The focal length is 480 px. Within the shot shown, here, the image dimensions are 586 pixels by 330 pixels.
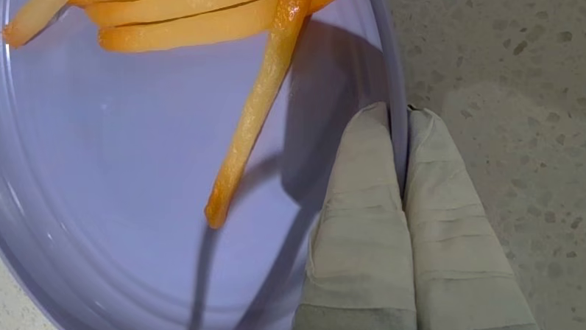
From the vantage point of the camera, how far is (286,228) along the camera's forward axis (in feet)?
0.597

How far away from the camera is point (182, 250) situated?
20.7 centimetres

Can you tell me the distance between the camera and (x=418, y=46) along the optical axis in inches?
5.72

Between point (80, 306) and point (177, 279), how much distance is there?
0.048m

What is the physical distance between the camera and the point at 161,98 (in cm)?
19.4

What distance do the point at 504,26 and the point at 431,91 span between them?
3.0 cm

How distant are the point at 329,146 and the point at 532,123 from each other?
6.6 cm

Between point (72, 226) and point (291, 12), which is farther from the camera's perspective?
point (72, 226)

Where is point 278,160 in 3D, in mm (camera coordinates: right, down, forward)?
(-5, -2, 175)

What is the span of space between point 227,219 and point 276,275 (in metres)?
0.029

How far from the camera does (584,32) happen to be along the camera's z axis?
4.83 inches

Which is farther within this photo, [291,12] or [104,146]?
[104,146]

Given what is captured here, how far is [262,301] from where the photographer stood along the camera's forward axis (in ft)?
0.640

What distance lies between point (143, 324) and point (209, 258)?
1.77 inches

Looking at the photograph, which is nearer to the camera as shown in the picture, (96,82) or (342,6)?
(342,6)

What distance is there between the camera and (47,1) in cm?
19.2

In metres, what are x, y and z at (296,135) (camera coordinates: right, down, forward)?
(0.002, -0.011, 0.168)

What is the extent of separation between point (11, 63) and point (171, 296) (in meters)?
0.125

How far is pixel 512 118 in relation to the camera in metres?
0.139

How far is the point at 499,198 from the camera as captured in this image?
0.148 m

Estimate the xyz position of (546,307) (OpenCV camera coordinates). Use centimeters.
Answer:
(8.6, 4.9, 15.3)
